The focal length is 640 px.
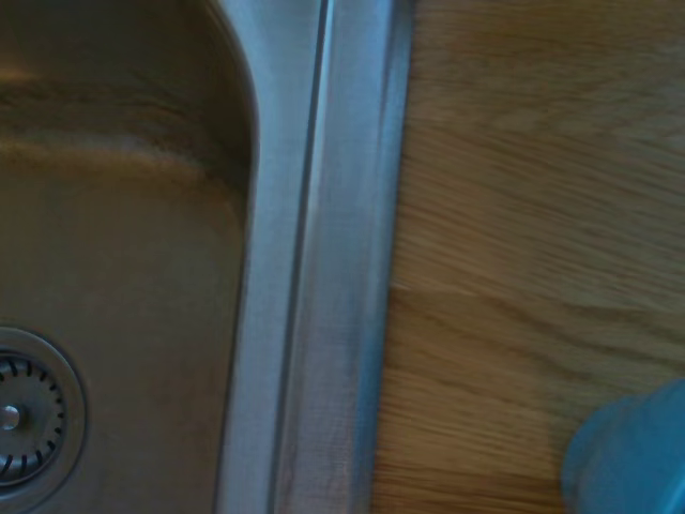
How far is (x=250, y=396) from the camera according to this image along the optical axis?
0.19m

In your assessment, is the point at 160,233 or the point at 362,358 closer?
the point at 362,358

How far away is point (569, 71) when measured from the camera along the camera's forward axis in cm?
19.8

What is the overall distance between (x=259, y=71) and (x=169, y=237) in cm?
21.3

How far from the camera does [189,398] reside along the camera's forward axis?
1.257 ft

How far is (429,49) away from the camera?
0.20 meters

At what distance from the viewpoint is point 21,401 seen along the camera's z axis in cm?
39.9

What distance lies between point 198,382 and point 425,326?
0.749 ft

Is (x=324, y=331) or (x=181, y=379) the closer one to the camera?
(x=324, y=331)

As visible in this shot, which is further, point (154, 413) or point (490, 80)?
point (154, 413)

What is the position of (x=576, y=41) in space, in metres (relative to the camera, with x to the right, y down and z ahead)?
(0.069, -0.068, 0.199)

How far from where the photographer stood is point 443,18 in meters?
0.20

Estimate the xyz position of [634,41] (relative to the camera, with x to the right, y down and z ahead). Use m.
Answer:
(0.086, -0.067, 0.198)

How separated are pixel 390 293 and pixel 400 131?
0.05 meters

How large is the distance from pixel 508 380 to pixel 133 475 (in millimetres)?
277

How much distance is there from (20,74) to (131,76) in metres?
0.07

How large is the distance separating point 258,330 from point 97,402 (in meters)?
0.24

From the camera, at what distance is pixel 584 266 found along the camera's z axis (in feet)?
0.63

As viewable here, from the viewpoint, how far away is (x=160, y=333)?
388 millimetres

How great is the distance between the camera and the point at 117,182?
0.39 meters

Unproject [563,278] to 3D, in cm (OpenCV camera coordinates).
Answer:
(6.3, 0.5, 19.2)
